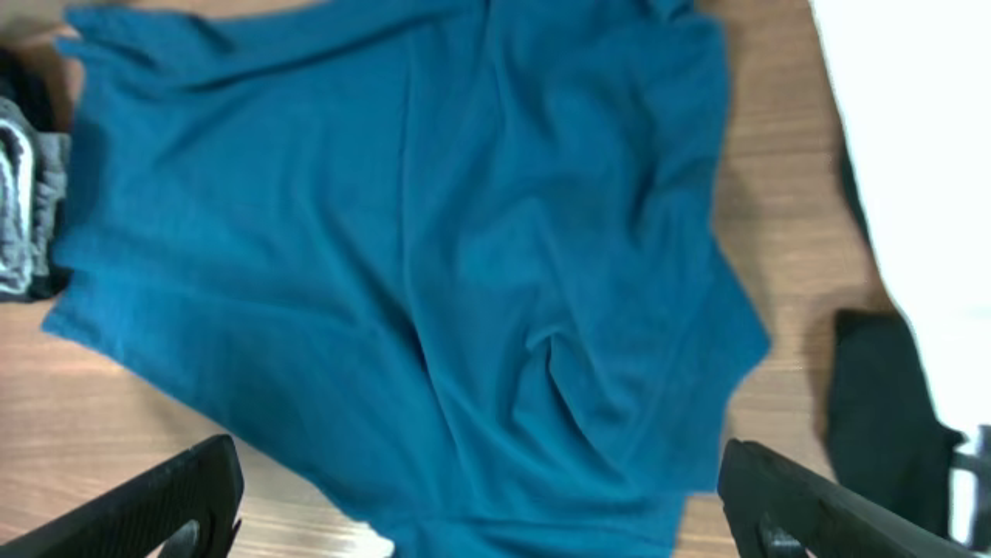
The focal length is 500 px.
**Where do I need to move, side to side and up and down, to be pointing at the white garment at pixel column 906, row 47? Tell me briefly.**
Move 24.4 centimeters right and 7.3 centimeters up.

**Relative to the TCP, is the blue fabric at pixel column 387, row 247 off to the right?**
no

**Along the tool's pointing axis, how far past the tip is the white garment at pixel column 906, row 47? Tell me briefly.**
The white garment at pixel column 906, row 47: 25.4 centimeters.

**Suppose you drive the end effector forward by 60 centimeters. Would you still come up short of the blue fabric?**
no

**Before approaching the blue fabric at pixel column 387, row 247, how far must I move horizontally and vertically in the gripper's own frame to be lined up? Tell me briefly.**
It's 8.9 centimeters left and 8.2 centimeters down.

